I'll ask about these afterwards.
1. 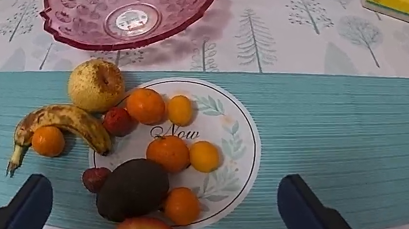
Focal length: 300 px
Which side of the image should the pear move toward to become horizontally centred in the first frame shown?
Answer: right
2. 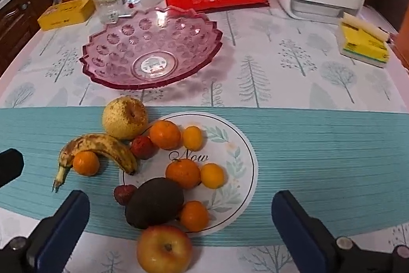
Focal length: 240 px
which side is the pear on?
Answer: left
